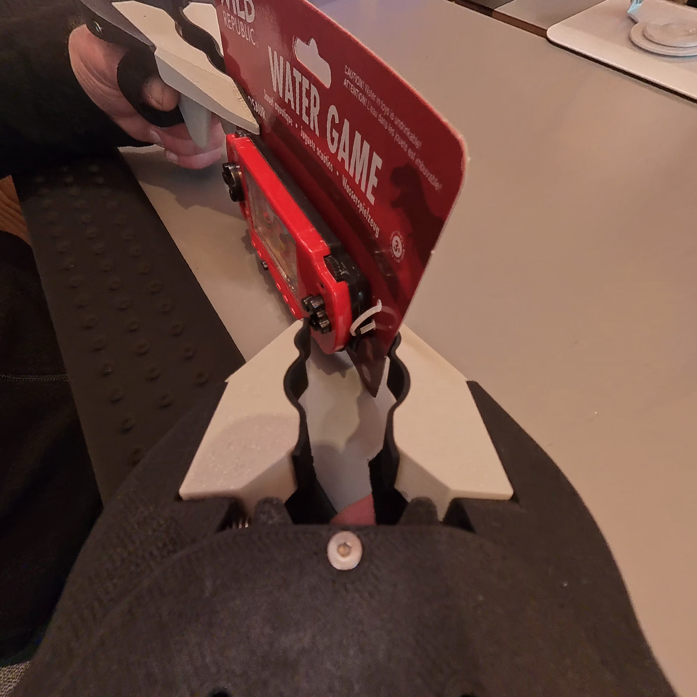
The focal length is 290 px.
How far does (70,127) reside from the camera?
0.256m

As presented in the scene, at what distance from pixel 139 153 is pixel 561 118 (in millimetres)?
443

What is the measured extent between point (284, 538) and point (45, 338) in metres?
0.312

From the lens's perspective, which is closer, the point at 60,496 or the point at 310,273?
the point at 310,273

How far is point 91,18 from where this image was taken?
167 mm

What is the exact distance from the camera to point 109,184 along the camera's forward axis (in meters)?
0.268

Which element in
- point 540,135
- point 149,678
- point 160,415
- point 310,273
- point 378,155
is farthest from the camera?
point 540,135

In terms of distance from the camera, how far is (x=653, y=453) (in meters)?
0.163

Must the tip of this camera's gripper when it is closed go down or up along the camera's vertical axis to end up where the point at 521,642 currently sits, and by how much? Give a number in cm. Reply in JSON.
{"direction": "down", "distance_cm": 5.5}

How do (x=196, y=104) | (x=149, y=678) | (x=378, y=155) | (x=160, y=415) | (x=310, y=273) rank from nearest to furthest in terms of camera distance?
(x=149, y=678), (x=378, y=155), (x=310, y=273), (x=160, y=415), (x=196, y=104)

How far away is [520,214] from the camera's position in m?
0.244

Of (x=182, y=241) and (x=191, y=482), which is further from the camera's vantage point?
(x=182, y=241)

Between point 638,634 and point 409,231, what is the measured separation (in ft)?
0.314

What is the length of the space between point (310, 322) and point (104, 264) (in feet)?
0.644

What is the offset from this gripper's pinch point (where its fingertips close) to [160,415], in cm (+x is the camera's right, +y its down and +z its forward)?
(-11.1, 5.4, 2.0)

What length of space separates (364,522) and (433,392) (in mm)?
109

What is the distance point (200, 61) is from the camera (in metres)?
0.171

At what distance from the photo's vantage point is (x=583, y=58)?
337 millimetres

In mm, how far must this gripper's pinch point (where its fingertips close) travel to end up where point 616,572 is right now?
124

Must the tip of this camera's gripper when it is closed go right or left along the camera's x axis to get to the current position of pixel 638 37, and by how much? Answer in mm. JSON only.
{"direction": "right", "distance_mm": 326}

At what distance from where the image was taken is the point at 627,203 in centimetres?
24.1

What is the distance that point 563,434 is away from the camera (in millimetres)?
171

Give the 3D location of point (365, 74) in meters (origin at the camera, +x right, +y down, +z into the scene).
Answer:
(0.005, -0.080, 0.085)

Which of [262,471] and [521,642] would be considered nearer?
[521,642]

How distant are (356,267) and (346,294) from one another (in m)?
0.012

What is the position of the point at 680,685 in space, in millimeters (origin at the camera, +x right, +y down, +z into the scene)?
(142, 144, 125)

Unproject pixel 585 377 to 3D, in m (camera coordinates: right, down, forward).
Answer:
(0.148, 0.018, 0.184)
